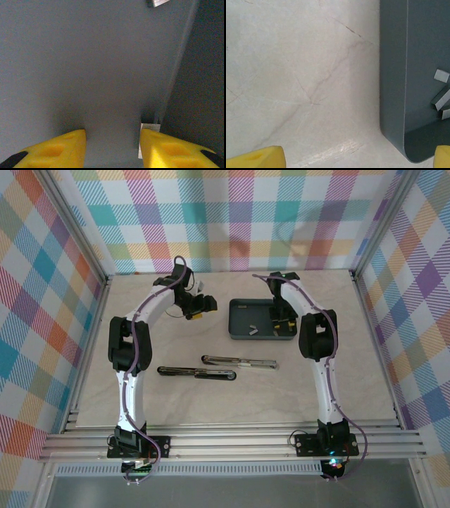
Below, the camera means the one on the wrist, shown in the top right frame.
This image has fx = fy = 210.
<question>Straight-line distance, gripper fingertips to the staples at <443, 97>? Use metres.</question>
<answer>0.190 metres</answer>
